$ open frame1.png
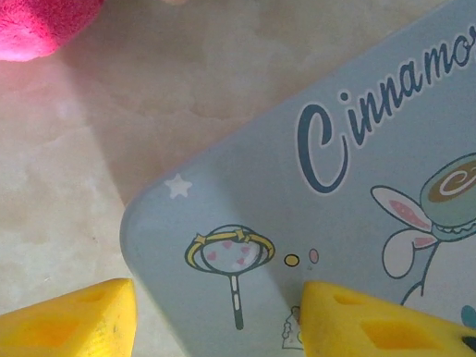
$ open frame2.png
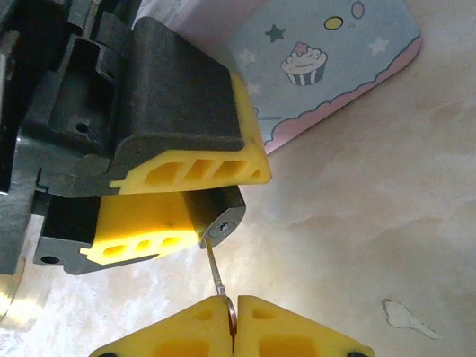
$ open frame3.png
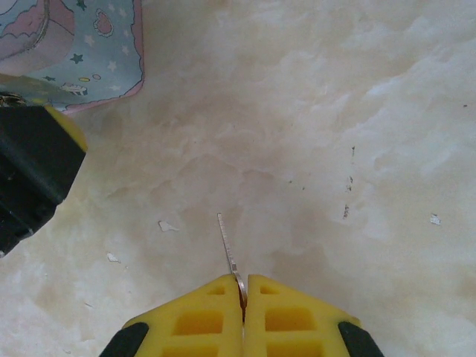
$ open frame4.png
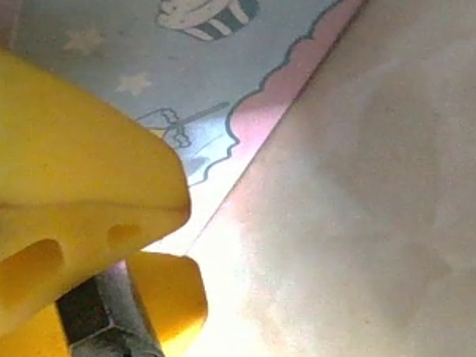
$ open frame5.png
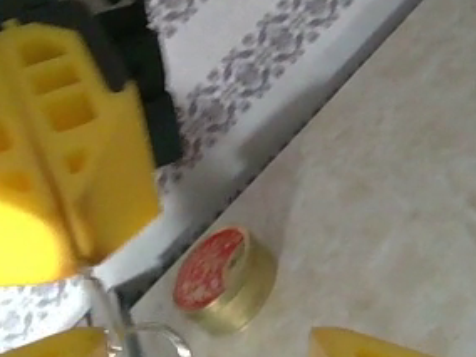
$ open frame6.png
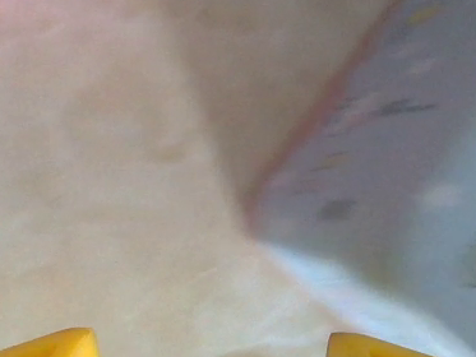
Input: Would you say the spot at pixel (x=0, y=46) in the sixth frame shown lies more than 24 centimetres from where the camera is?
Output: no
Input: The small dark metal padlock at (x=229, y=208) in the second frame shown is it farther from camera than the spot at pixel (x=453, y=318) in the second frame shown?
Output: yes
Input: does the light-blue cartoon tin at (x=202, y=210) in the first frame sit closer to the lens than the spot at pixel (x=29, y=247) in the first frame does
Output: yes
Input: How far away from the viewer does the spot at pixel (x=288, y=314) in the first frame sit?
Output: Roughly 9.7 centimetres from the viewpoint.
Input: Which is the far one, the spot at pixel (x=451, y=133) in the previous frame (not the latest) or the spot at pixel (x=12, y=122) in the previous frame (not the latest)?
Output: The spot at pixel (x=451, y=133) in the previous frame (not the latest) is more distant.
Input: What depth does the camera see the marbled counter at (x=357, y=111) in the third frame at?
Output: 15.4 centimetres, roughly.
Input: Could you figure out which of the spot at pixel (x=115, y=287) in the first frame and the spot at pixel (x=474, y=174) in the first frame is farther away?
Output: The more distant is the spot at pixel (x=474, y=174) in the first frame.
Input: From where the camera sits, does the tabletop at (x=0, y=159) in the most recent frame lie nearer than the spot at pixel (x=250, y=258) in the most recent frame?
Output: yes
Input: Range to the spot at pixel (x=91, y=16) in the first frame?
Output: 12.1 centimetres from the camera.
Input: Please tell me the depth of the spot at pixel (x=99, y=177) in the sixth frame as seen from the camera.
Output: It's 14.3 centimetres away.
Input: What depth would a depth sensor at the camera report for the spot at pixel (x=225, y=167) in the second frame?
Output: Somewhere near 11.4 centimetres.
